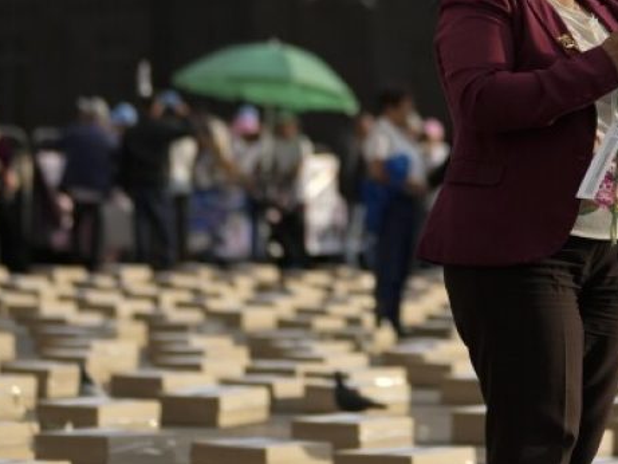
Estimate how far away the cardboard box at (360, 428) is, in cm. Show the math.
Opposite edges: (290, 433), (415, 428)
Real span ≈ 39.7 cm
Span in the image = √((415 - 290)² + (433 - 428)²) = 125 px
Focal length ≈ 2990 px
Distance from the camera = focal length × real span / span in the image = 2990 × 39.7 / 125 = 949.6 cm
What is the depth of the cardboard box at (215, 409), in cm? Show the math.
Opposite edges: (160, 406), (270, 406)
Real span ≈ 38.5 cm
Span in the image = 270 - 160 = 110 px
Distance from the camera = focal length × real span / span in the image = 2990 × 38.5 / 110 = 1046.5 cm
